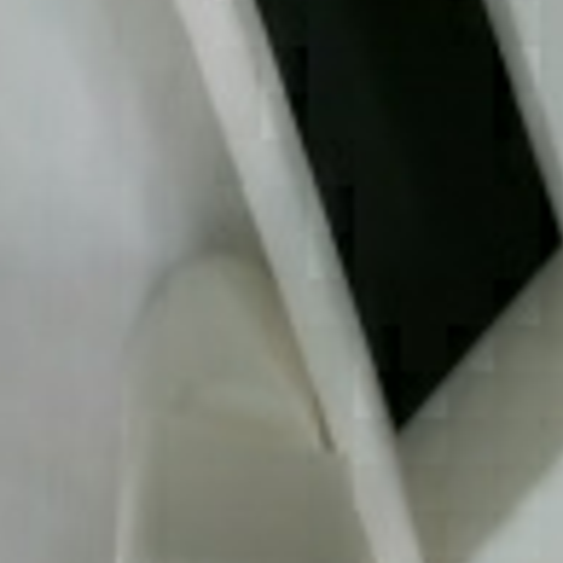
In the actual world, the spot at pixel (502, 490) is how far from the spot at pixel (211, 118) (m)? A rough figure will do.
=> Close to 0.06 m.
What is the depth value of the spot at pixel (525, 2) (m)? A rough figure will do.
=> Looks like 0.13 m.
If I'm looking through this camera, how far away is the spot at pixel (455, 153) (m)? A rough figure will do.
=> Looks like 0.16 m.
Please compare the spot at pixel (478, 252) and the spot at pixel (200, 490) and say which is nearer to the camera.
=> It's the spot at pixel (200, 490).
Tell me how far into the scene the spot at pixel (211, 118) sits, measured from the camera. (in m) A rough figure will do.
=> Close to 0.15 m.
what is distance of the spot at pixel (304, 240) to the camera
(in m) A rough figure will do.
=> Depth: 0.14 m.
